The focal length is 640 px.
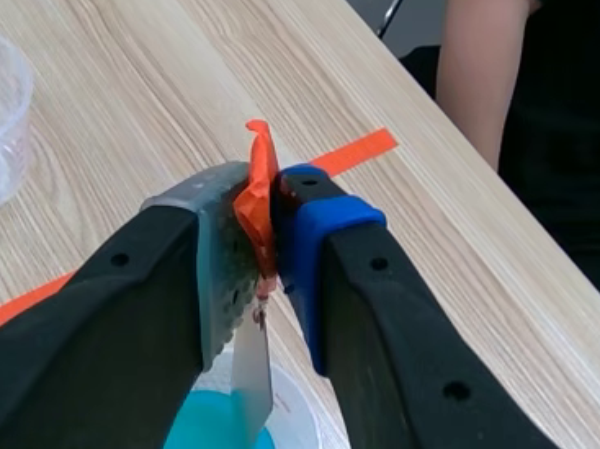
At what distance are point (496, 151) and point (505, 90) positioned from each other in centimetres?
6.6

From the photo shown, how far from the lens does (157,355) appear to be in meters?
0.09

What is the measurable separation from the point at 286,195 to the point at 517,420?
63 mm

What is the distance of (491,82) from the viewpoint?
620mm

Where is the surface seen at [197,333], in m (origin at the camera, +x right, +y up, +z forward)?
(-0.017, -0.018, 0.110)

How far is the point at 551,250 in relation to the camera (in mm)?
516

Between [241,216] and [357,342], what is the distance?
40mm

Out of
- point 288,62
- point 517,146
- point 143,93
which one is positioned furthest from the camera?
point 517,146

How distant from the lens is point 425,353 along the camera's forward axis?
2.83 inches

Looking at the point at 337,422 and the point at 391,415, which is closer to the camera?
the point at 391,415

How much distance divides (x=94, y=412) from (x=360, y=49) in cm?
52.6

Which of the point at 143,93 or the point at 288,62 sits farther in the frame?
the point at 288,62

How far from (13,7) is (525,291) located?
0.45 m

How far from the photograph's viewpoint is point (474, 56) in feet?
2.01

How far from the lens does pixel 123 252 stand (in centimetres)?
9.2

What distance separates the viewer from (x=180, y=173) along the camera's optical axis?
459 millimetres

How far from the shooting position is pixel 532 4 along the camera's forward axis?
58.4 cm

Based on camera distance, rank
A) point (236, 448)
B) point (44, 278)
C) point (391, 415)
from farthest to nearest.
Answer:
point (44, 278)
point (236, 448)
point (391, 415)

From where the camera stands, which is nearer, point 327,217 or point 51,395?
point 51,395

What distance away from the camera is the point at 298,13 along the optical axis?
22.35 inches

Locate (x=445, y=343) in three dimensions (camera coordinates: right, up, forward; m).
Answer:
(0.017, -0.013, 0.073)

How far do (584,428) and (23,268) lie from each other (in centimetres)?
38.8

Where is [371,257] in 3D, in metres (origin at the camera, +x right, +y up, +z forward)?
(0.010, -0.005, 0.091)
